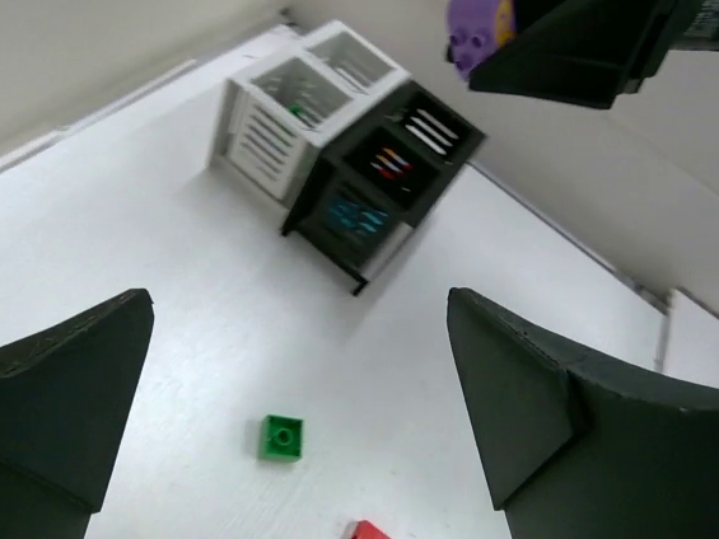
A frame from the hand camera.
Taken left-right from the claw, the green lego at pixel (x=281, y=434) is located 0.9 inches to the left.
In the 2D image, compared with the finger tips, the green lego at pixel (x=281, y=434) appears lower.
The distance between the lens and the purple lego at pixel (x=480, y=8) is 10.5 inches.
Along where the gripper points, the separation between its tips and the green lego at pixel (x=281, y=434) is 2.2 inches.
